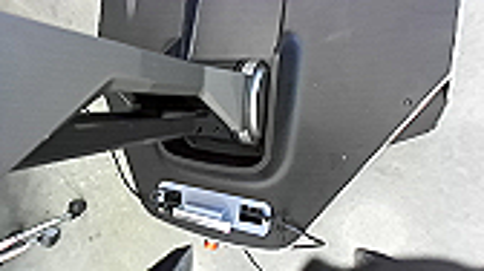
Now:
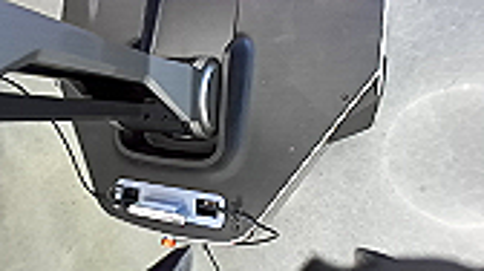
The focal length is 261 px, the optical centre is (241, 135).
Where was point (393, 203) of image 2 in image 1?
[440, 128]
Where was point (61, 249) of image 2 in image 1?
[91, 174]
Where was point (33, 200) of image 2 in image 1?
hidden
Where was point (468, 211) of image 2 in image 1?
out of view
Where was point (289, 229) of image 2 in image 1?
hidden
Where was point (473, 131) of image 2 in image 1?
out of view
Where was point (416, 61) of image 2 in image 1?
out of view
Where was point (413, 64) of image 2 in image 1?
out of view
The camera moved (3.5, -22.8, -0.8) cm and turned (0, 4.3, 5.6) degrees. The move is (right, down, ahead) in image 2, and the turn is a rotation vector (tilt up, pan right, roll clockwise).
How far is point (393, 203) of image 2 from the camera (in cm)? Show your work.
In image 1: (440, 128)
Lens distortion: small
Corrected for the turn = (440, 128) rotated by (0, -4.3, -5.6) degrees = (409, 111)
Shift in y = 111 - 203 = -92 px
Pixels from centre = 111 - 135 = -24 px
Depth = (focal length * move down - pixels from centre * move ahead) / shift = (261 * (-22.8) - (-24) * (-0.8)) / (-92) = (-5950.8 - 19.2) / (-92) = -5970 / (-92) = 64.9 cm
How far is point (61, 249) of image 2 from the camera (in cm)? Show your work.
In image 1: (91, 174)
Lens distortion: small
Corrected for the turn = (91, 174) rotated by (0, -4.3, -5.6) degrees = (69, 192)
Shift in y = 192 - 249 = -57 px
Pixels from centre = 192 - 135 = 57 px
Depth = (focal length * move down - pixels from centre * move ahead) / shift = (261 * (-22.8) - 57 * (-0.8)) / (-57) = (-5950.8 - (-45.6)) / (-57) = -5905.2 / (-57) = 103.6 cm
